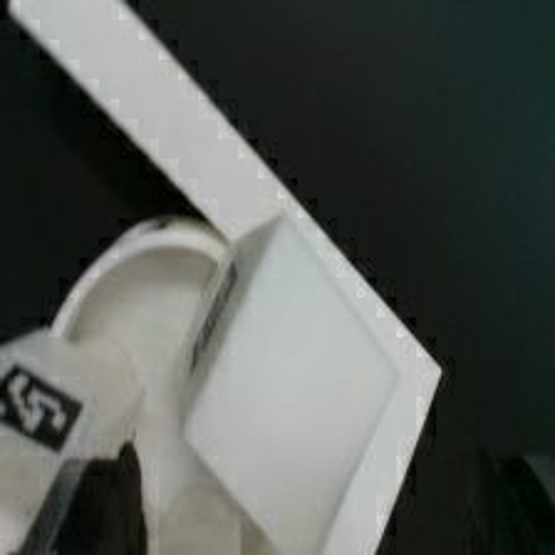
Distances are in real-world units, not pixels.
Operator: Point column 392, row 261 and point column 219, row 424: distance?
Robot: approximately 5 inches
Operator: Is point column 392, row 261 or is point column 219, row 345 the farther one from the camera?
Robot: point column 392, row 261
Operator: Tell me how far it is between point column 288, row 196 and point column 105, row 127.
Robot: approximately 3 inches
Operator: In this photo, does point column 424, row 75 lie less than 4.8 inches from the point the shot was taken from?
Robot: no
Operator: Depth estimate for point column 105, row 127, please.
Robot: approximately 6 inches
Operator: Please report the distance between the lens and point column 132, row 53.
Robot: approximately 5 inches
